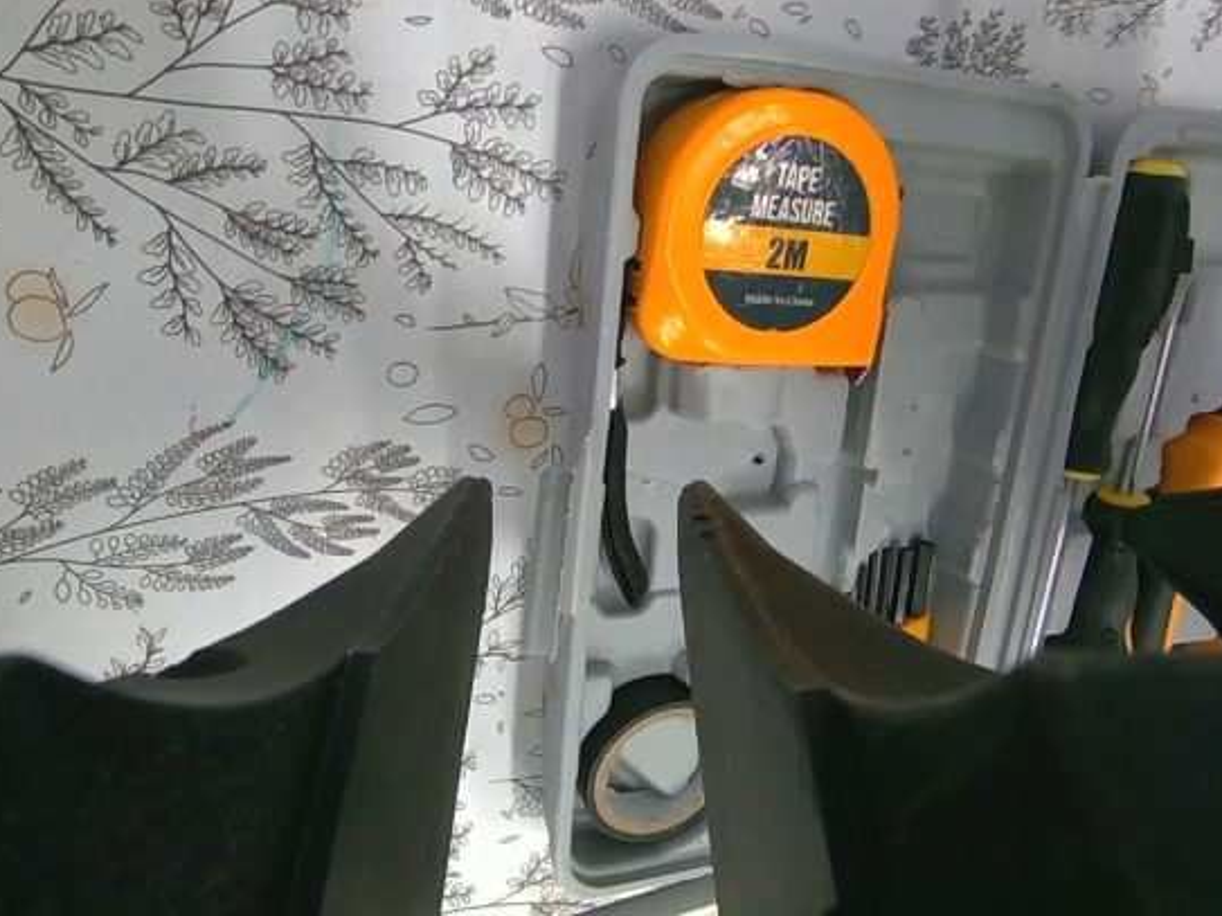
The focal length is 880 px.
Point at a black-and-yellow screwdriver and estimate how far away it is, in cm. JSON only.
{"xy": [1148, 257], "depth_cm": 22.5}
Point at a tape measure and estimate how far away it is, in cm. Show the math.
Position in the image: (768, 201)
Opposite edges: (762, 362), (771, 88)
Apparent size = sqrt((771 - 762)^2 + (362 - 88)^2) = 274 px
True size ≈ 5.7 cm
Distance from the camera = focal length * true size / apparent size = 880 * 5.7 / 274 = 18.3 cm
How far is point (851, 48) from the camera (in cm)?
20.4
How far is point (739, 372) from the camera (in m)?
0.204
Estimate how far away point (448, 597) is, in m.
0.104
